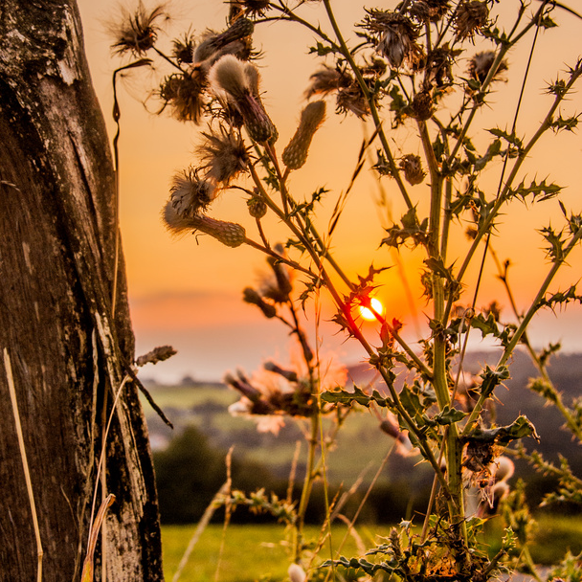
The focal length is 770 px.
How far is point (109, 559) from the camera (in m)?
0.237
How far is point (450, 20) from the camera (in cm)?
20.9
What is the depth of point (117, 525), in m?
0.240
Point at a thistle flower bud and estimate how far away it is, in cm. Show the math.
Location: (241, 95)
Edges: (220, 57), (269, 139)
Size in pixels = sqrt((269 - 220)^2 + (139 - 57)^2) = 96 px
Actual size: about 2.5 cm
Distance = focal length * actual size / size in pixels = 770 * 2.5 / 96 = 20.1 cm
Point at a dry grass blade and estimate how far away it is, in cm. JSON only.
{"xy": [197, 535], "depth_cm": 30.3}
